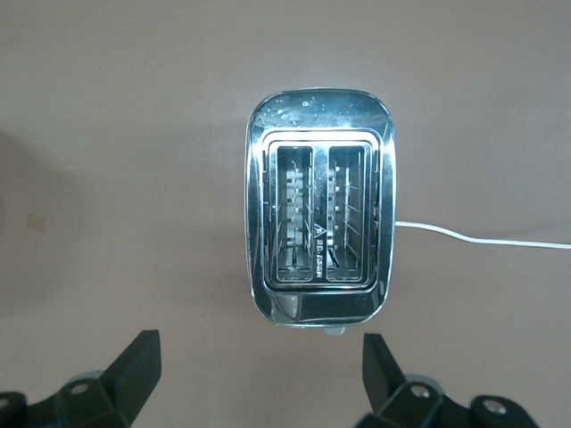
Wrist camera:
depth reading for the point at (302, 403) (millimetres): 576
the point at (295, 67) observed depth (millimetres): 513
the point at (311, 364) depth (from camera) (millimetres): 568
est. distance the point at (311, 364) to the point at (295, 67) (millimetres): 471
the point at (118, 22) camera range (millimetres): 506
the point at (141, 133) depth estimate (millimetres): 524
the point at (266, 301) depth estimate (millimetres): 367
